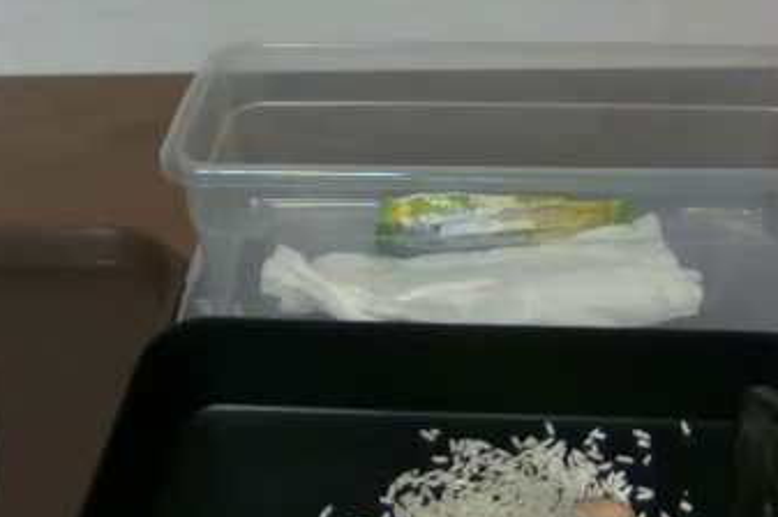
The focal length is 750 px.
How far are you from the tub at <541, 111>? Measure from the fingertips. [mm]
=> 326 millimetres
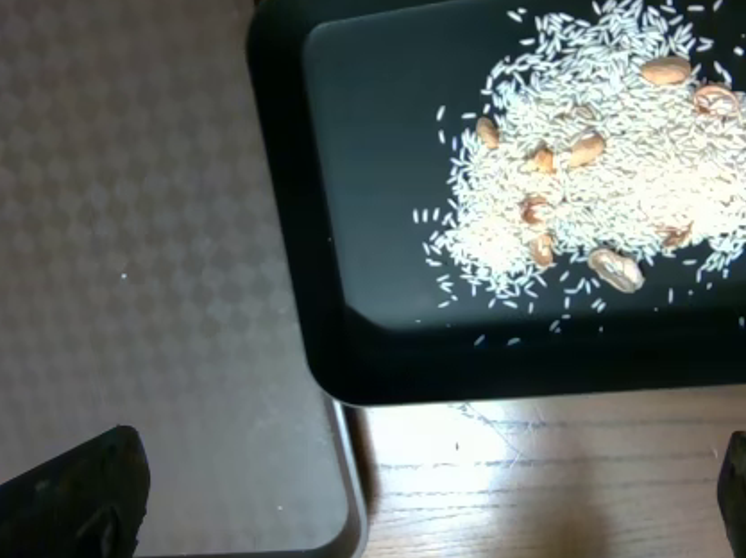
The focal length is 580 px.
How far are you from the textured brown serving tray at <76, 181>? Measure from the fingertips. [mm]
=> 292 millimetres
